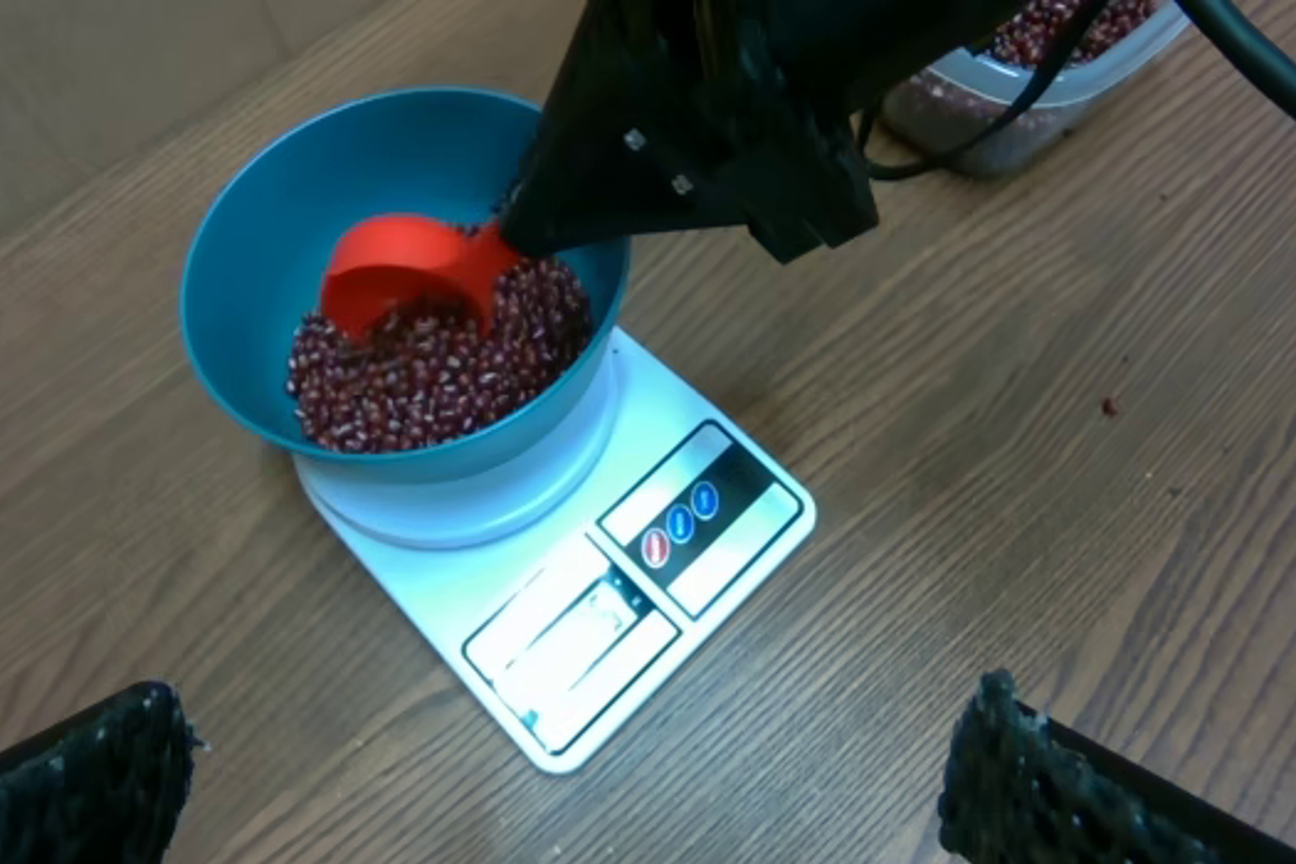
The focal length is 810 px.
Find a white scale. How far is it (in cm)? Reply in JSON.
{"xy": [569, 566], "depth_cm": 32.0}
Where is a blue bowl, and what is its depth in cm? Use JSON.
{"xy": [415, 149], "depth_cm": 34.5}
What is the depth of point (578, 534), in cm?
32.4
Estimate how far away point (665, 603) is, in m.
0.32
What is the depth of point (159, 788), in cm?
9.0
